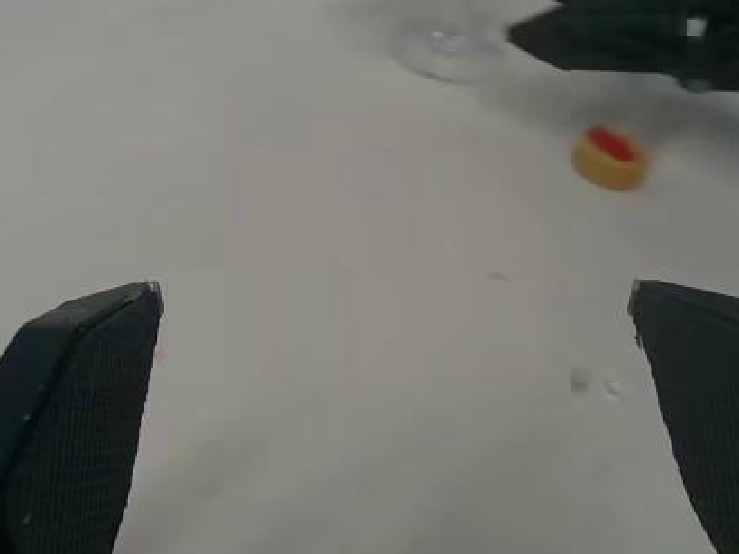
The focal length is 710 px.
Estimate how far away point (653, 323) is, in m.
0.10
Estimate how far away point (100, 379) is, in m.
0.08
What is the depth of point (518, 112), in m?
0.34
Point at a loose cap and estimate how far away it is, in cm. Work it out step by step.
Position in the image: (610, 157)
Edge pixels: (577, 143), (643, 176)
Span in the image = √((643 − 577)² + (176 − 143)²) = 74 px
Physical span ≈ 3.1 cm
Depth = focal length × physical span / span in the image = 710 × 3.1 / 74 = 29.7 cm
